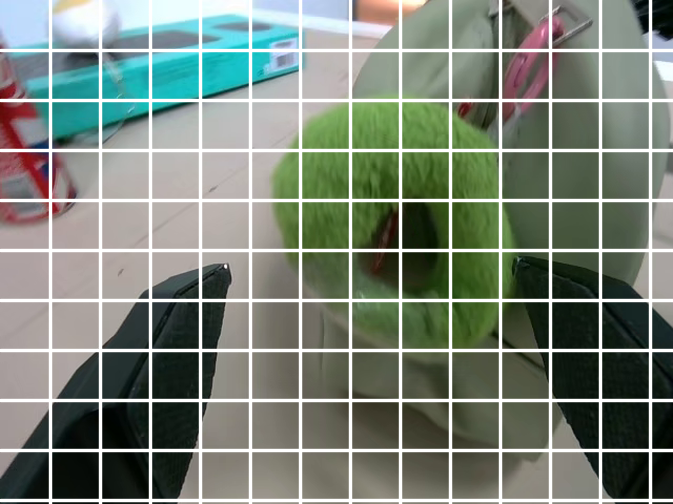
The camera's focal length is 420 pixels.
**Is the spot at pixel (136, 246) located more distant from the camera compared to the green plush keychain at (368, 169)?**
Yes

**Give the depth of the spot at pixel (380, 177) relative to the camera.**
0.09 m

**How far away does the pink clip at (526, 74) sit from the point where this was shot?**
0.11 m

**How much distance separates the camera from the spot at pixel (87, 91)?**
0.36 m

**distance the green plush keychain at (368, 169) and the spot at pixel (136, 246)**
0.23 m

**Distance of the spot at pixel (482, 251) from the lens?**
0.09 m

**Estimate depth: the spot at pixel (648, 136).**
0.09 m

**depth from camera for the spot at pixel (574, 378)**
0.08 m

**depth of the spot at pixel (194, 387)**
0.08 m

